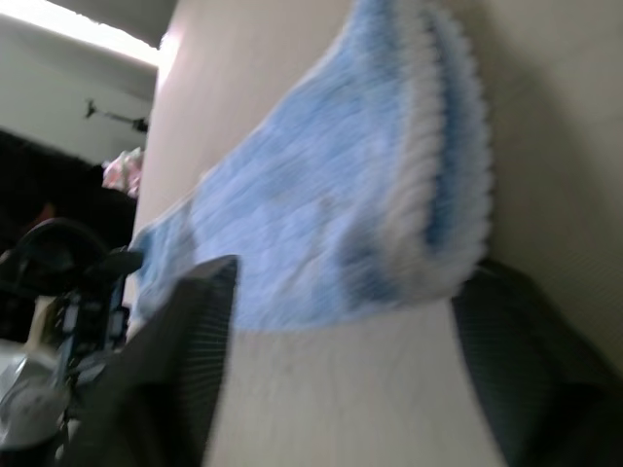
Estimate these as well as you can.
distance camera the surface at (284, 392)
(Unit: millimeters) 174 millimeters
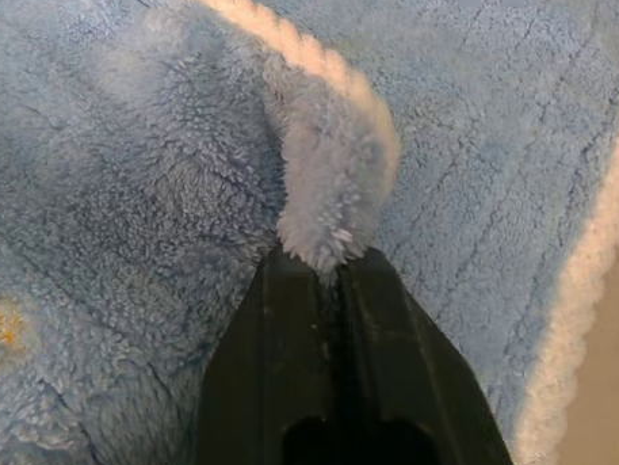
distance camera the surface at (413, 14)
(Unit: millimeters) 127 millimeters
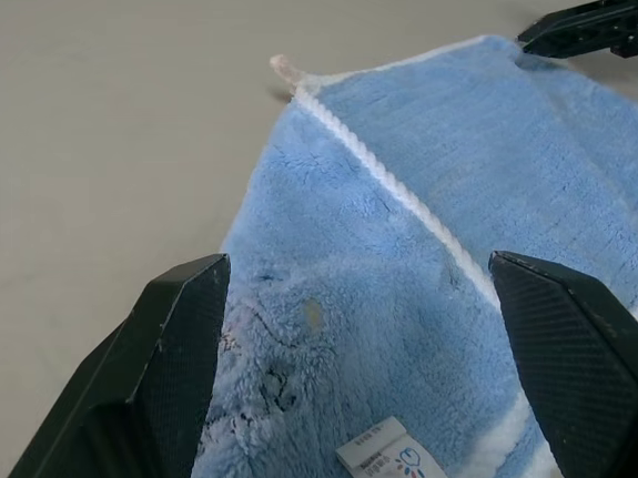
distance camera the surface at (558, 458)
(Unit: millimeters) 77 millimeters
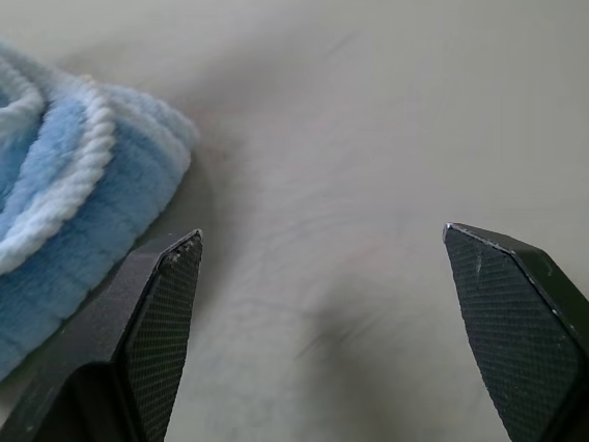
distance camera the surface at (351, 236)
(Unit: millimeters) 151 millimeters
